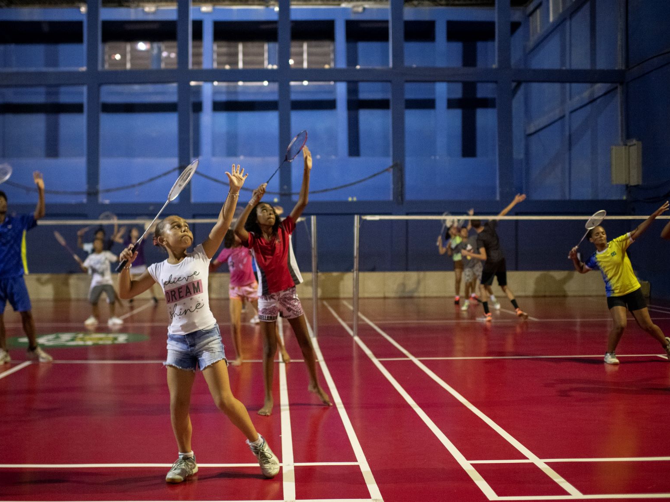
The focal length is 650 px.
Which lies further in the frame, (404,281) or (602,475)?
(404,281)

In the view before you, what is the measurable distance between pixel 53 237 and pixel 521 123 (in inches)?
661

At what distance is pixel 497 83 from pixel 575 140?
11.4ft

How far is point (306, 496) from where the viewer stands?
155 inches

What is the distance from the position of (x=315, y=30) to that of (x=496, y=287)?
441 inches

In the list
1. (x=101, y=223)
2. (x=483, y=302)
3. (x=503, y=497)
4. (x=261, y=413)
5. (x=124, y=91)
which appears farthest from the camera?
(x=124, y=91)

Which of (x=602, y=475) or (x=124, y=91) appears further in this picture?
(x=124, y=91)

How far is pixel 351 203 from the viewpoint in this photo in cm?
2042

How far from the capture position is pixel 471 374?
7708 millimetres

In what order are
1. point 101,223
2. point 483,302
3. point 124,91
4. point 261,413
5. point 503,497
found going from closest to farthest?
1. point 503,497
2. point 261,413
3. point 483,302
4. point 101,223
5. point 124,91

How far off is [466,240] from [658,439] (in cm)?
1145

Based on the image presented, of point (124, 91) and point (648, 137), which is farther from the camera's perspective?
point (124, 91)

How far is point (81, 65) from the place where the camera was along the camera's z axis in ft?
77.7

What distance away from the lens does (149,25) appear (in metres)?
23.2

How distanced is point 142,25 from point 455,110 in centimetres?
1151

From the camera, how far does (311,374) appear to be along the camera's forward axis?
20.5ft

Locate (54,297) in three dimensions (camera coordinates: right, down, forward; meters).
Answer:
(-8.39, 1.40, 19.27)

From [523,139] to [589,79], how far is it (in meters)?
4.60

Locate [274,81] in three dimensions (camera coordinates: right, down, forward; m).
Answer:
(-1.93, -5.35, 20.58)

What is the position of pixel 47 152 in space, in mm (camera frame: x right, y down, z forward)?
(-10054, -3435, 22580)

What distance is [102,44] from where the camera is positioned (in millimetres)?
23803

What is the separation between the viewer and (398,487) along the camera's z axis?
4.07 m

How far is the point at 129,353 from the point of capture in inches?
372
